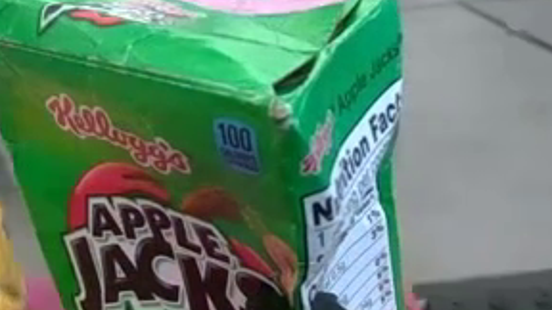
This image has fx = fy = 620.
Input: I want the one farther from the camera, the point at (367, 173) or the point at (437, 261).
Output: the point at (437, 261)
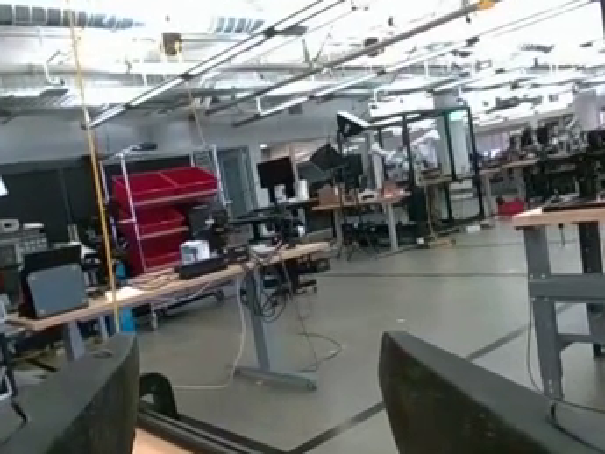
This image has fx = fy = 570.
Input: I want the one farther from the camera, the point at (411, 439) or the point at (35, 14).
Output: the point at (35, 14)
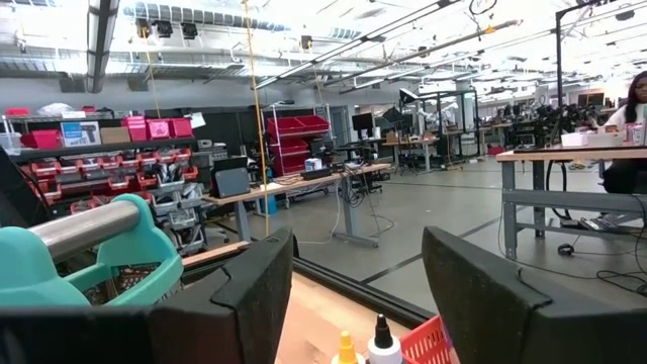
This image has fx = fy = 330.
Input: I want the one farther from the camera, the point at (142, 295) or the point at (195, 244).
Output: the point at (195, 244)
